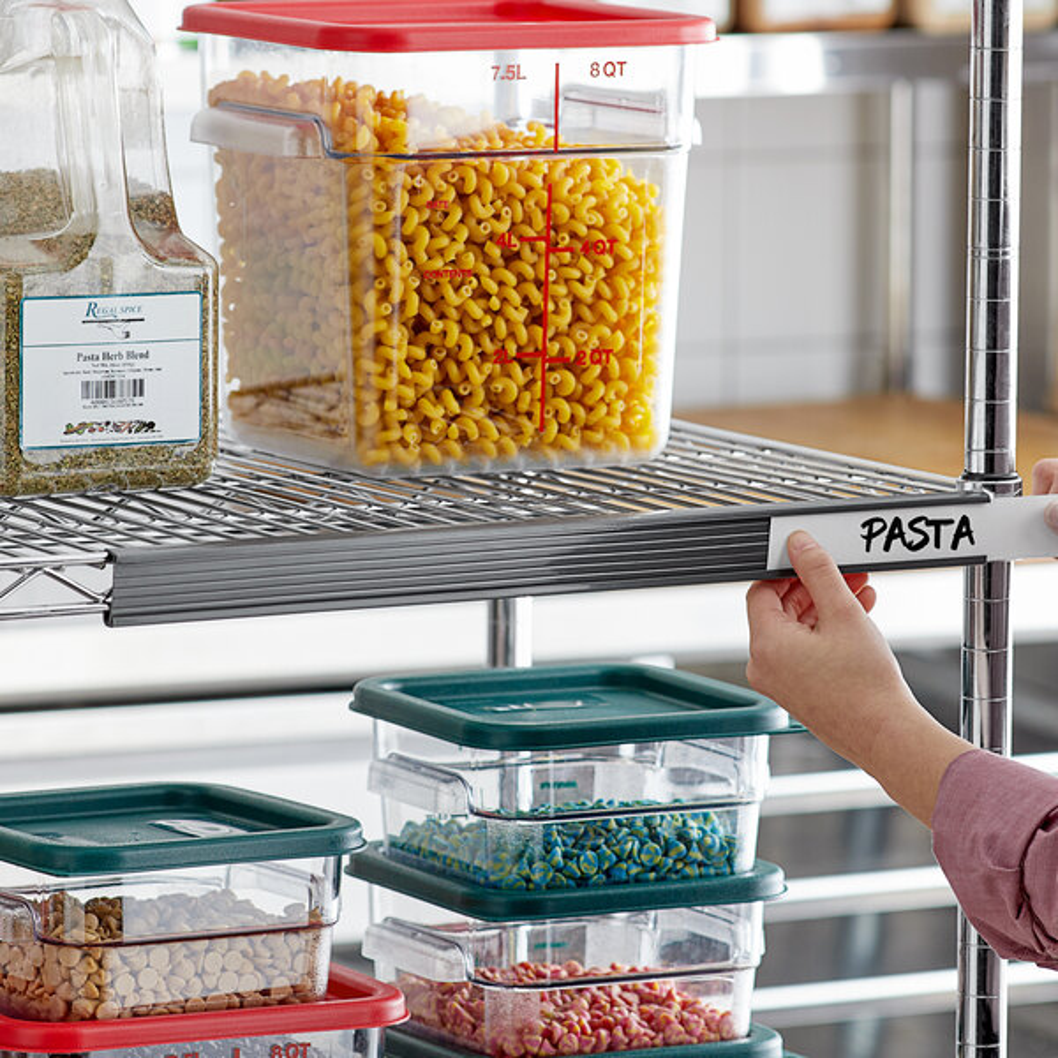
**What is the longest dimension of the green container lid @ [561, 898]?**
Around 0.7 feet long.

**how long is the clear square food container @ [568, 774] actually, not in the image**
I'd put the clear square food container @ [568, 774] at 0.6 feet.

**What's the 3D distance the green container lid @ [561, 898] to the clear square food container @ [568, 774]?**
About 0.2 feet apart.

